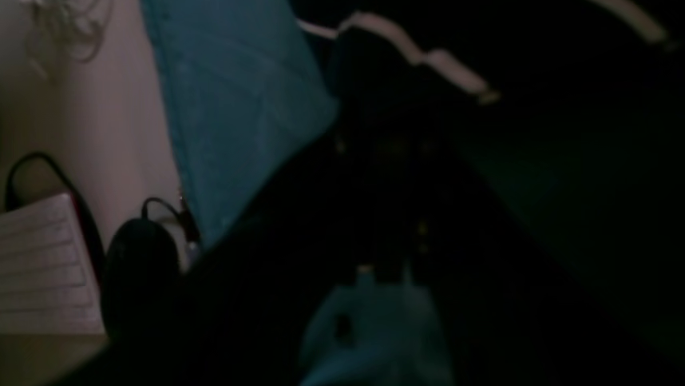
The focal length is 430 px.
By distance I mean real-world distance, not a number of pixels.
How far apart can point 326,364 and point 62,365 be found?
350 mm

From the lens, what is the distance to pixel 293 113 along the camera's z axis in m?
0.26

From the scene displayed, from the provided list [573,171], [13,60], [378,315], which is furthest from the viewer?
[13,60]

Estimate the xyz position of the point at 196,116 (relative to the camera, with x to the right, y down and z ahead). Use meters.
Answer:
(-0.098, -0.053, 0.304)

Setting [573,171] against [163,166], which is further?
[163,166]

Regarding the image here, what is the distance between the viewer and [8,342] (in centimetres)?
54.5

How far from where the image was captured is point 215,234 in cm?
30.2

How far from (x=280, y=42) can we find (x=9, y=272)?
1.367ft

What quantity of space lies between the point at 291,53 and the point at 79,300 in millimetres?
312

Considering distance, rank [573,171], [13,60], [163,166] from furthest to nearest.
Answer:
[13,60]
[163,166]
[573,171]

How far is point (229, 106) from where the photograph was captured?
0.934 ft

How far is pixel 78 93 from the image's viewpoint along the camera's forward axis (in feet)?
1.30

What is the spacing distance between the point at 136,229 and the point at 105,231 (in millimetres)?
75

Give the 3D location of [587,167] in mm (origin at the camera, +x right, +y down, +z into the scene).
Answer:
(97, -10, 162)

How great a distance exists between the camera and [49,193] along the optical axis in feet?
1.47

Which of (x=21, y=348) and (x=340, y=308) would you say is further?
(x=21, y=348)

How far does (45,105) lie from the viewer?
17.17 inches

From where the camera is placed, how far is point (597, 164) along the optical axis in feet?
0.52

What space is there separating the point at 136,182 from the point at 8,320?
11.37 inches

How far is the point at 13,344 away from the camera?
0.54 meters

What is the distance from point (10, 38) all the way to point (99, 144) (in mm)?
190

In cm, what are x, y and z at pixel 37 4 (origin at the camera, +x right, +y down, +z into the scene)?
(-28.2, -17.7, 42.3)

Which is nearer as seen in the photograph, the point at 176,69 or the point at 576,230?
the point at 576,230
